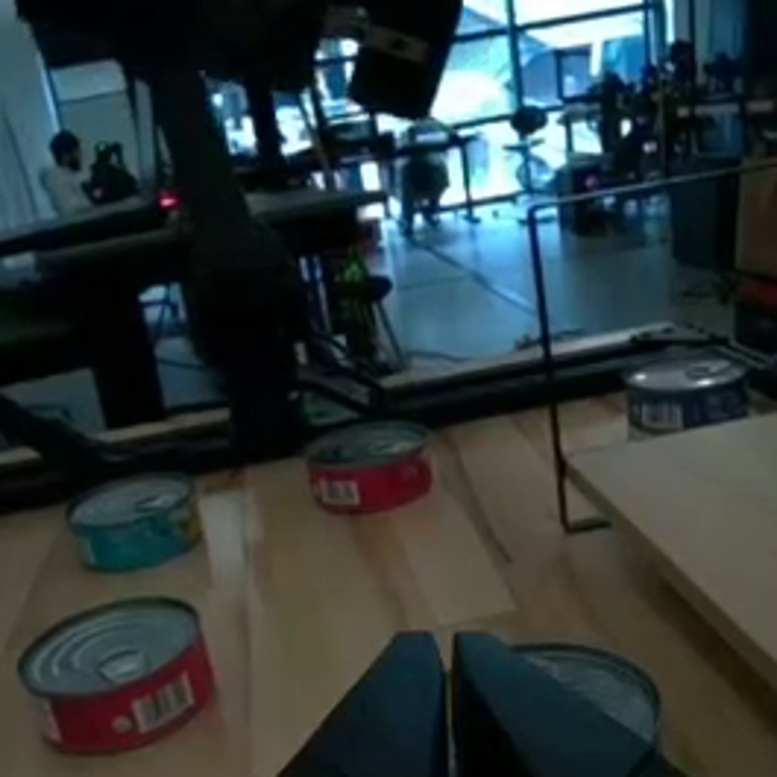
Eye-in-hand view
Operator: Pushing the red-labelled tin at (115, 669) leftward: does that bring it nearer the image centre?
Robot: no
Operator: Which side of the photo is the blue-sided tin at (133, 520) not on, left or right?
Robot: right
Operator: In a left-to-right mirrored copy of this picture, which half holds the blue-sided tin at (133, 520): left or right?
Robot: right
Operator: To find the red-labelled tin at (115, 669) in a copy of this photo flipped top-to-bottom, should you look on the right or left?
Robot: left
